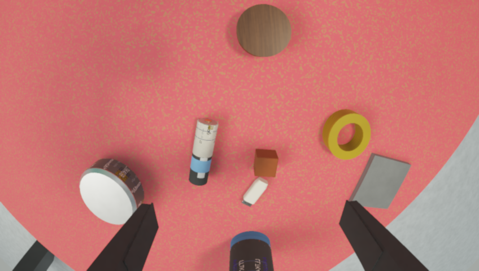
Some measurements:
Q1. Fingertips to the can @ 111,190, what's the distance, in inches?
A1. 7.5

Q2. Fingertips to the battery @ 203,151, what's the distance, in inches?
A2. 4.7

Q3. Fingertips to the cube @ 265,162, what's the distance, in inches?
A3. 4.4

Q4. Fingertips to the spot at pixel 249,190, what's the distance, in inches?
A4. 5.5

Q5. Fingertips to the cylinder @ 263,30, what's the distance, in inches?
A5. 5.7

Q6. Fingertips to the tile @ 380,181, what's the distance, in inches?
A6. 8.8

